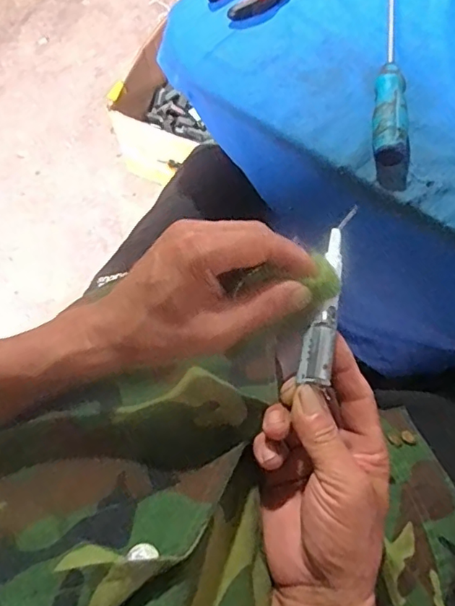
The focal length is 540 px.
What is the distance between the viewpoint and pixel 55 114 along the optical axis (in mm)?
1262

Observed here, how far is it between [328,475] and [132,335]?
0.139 meters

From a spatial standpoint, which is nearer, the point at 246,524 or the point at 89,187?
the point at 246,524

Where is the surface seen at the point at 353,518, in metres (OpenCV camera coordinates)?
(0.071, 0.119, 0.306)

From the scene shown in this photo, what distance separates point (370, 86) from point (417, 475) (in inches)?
14.19

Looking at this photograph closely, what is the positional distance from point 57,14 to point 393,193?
126.9cm

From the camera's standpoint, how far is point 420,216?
0.454 m

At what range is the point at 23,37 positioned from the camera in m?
1.352

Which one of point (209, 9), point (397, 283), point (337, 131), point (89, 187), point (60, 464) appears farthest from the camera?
point (89, 187)

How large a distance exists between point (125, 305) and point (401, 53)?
15.24 inches

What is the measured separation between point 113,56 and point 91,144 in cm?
27.6

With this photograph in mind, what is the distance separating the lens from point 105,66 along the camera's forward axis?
1.314 metres

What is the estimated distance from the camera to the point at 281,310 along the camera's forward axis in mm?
330

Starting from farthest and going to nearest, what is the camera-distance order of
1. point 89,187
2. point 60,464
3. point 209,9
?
point 89,187 > point 209,9 > point 60,464

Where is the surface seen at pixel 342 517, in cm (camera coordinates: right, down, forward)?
(6.5, 11.8, 30.6)

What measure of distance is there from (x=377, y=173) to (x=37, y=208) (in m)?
0.905

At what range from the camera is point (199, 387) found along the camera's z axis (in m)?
0.424

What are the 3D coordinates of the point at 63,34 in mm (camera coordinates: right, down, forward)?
(-418, -690, 1352)

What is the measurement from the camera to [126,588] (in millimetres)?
241

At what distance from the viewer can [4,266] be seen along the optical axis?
112.1cm

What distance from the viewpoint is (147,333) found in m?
0.313

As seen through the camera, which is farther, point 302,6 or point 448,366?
point 448,366

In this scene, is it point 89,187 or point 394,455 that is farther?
point 89,187
